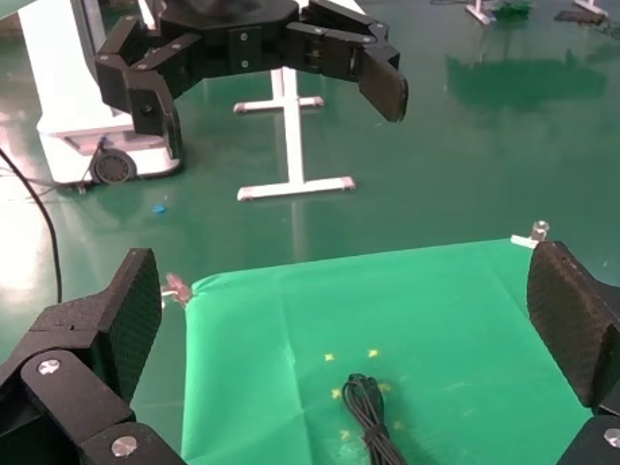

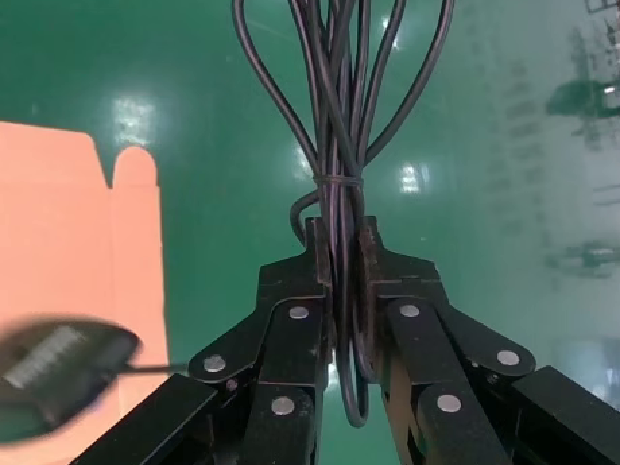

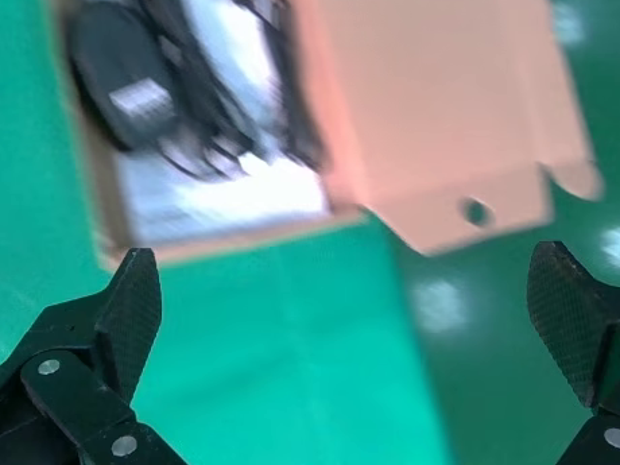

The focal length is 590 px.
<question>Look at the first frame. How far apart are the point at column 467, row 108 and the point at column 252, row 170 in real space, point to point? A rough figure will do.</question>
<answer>1.2 m</answer>
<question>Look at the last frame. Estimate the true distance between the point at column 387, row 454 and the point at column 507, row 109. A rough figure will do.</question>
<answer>About 0.3 m, straight-line.</answer>
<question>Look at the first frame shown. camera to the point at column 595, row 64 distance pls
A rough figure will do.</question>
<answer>The point at column 595, row 64 sits about 3.4 m away.</answer>
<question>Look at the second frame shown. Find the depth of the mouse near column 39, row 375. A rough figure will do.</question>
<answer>Around 0.5 m.</answer>
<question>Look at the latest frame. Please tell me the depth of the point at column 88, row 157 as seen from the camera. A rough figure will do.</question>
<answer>The camera is 0.4 m from the point at column 88, row 157.</answer>
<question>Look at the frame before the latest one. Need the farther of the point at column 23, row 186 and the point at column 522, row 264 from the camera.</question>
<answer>It would be the point at column 522, row 264.</answer>
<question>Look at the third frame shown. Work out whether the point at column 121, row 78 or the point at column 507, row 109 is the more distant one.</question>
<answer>the point at column 507, row 109</answer>
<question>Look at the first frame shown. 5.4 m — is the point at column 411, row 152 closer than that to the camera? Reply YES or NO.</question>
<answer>YES</answer>
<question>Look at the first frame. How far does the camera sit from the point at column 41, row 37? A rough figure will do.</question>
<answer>Depth: 2.2 m.</answer>
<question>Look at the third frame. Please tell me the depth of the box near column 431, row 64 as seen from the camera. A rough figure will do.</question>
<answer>Depth: 0.5 m.</answer>
